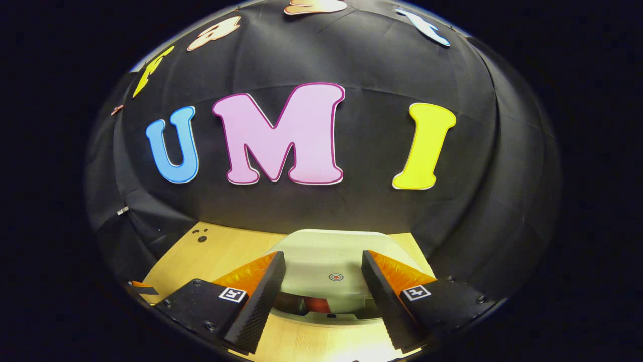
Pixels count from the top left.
Q1. Checking: how far is point column 217, row 103 from my camera right now, in inches? Roughly is fine. Just the number.
A1. 12

Q2. What's the camera's distance to point column 366, row 186, in inches? Roughly is fine. Just the number.
A2. 18

Q3. Give the 3D distance separating point column 217, row 103 and point column 278, row 114. Give it in inches. Roughly is fine. Just the number.
A3. 7

Q4. What's the depth of point column 410, row 124 in this frame, in inches? Roughly is fine. Just the number.
A4. 13

Q5. Give the 3D distance separating point column 327, row 94 and point column 377, row 109. Give it in inches. Roughly is fine. Just the number.
A5. 5

Q6. From the camera, how far is point column 278, row 114, in inches? Roughly is fine. Just the number.
A6. 13

Q7. How distant is point column 298, row 68 from point column 410, row 124, in inches? Roughly is fine. Just the number.
A7. 12

